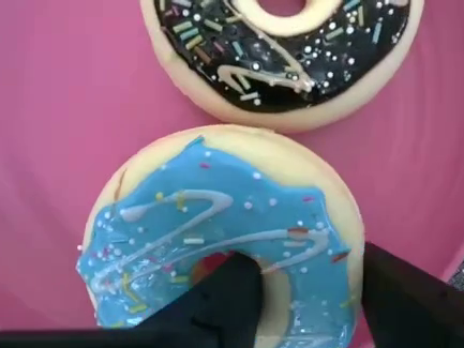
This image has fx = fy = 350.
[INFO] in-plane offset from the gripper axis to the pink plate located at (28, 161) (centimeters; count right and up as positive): (-9.8, 2.4)
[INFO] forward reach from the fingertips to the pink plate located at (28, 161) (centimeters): 2.3
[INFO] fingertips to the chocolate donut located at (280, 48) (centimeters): 6.1
